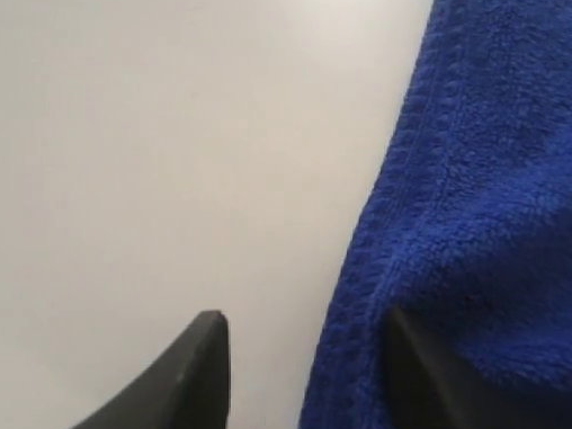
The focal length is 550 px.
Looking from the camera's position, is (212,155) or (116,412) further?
(212,155)

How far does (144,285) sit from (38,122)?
0.073m

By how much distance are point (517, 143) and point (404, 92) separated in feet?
0.109

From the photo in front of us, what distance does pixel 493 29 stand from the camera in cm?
15.4

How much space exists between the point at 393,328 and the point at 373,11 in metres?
0.100

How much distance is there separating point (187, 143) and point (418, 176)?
0.071 meters

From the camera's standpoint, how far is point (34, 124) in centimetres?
19.0

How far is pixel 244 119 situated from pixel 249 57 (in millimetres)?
21

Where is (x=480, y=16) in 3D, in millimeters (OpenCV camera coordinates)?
(55, -56, 155)

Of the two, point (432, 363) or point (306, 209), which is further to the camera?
point (306, 209)

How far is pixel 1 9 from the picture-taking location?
208 millimetres

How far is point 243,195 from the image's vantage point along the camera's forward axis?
0.160 metres

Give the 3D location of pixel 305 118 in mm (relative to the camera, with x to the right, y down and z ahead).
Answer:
(6, -28, 161)

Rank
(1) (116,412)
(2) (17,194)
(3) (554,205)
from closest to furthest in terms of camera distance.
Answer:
(1) (116,412) < (3) (554,205) < (2) (17,194)

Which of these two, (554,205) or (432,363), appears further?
(554,205)

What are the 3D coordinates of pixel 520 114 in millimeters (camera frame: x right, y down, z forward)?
(63, -27, 146)

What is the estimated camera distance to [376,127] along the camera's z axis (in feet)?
0.507

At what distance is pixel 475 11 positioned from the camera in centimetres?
15.5

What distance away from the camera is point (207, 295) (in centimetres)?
15.3

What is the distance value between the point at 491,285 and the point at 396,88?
0.061 m

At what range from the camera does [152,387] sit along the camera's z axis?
86 millimetres

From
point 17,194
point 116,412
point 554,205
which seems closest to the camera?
point 116,412

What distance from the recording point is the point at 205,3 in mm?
183
